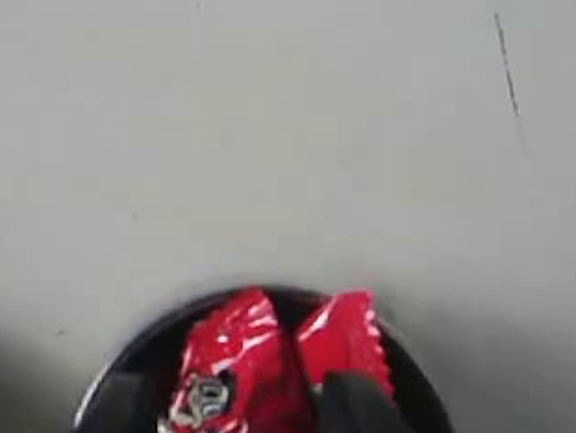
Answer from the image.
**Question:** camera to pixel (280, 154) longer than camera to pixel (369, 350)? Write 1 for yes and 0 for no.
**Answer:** 1

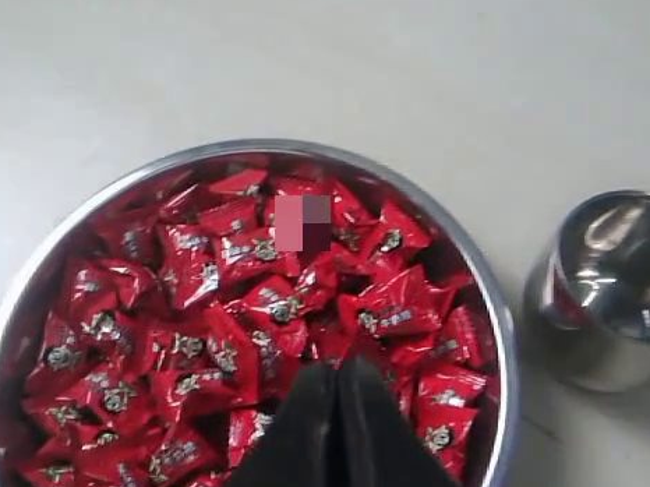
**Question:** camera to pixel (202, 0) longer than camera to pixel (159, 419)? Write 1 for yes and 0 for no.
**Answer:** 1

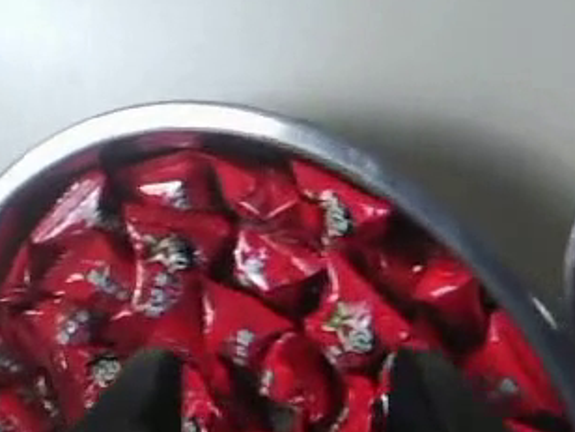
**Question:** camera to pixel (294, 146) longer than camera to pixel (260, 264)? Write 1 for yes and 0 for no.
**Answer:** 0

